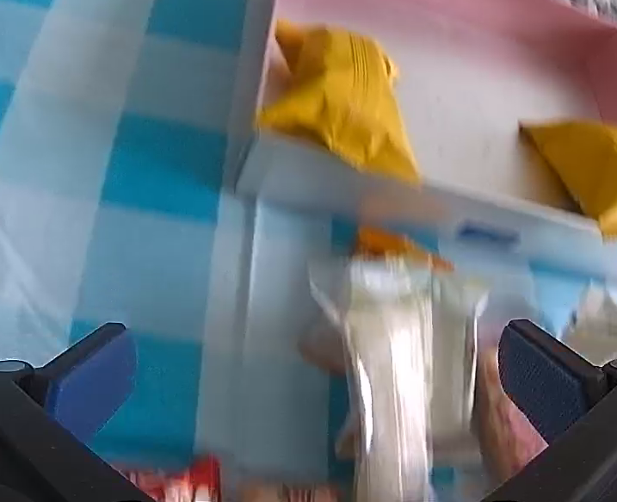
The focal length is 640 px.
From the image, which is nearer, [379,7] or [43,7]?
[43,7]

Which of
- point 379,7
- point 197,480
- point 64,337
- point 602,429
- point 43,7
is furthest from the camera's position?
point 379,7

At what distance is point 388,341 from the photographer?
0.245m

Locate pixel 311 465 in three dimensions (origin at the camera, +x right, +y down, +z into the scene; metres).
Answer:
(0.001, 0.088, 0.254)

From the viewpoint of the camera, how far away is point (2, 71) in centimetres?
29.2

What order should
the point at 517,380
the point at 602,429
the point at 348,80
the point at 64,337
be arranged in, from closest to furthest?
the point at 602,429 < the point at 517,380 < the point at 64,337 < the point at 348,80

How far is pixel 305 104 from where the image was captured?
0.869 feet

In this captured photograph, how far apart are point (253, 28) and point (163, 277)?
170 mm

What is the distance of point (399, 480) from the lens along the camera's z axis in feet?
0.757

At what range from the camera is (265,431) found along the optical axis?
0.256 meters

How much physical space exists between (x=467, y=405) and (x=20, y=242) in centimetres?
20.2

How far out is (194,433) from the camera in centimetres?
24.7

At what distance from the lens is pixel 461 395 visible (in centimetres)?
26.0

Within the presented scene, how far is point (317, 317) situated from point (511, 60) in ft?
0.812

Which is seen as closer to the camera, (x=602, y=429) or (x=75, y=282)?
(x=602, y=429)

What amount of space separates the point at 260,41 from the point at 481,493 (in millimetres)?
268

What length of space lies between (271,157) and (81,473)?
0.217 metres

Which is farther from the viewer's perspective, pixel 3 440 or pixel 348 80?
pixel 348 80

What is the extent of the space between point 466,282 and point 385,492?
97 mm

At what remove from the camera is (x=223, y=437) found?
250 mm

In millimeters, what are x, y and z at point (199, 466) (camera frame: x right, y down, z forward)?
(-41, 82, 233)

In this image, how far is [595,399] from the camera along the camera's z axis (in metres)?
0.098

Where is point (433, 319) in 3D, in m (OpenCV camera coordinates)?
(0.051, 0.029, 0.261)
